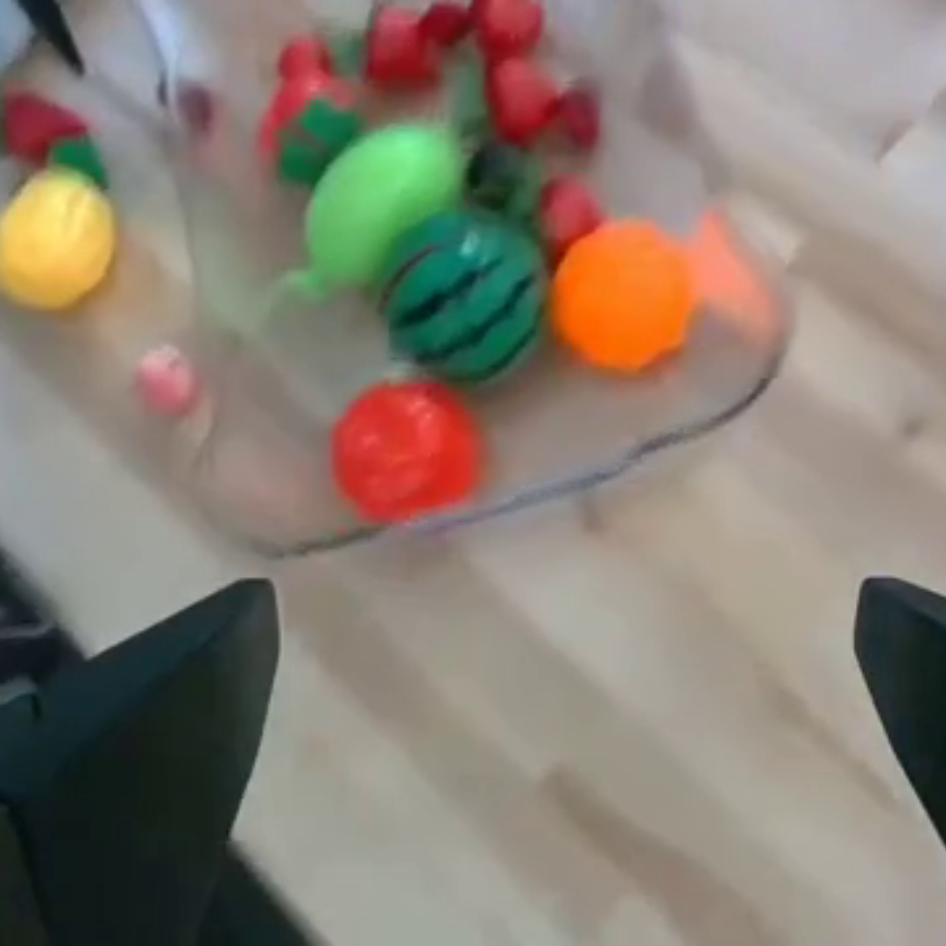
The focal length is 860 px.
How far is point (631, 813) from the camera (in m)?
0.302
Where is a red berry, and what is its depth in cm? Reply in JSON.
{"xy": [308, 56], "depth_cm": 36.3}
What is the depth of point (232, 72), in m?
0.402
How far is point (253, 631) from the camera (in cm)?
9.6
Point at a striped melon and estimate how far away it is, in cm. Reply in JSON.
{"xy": [466, 279], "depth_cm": 28.6}
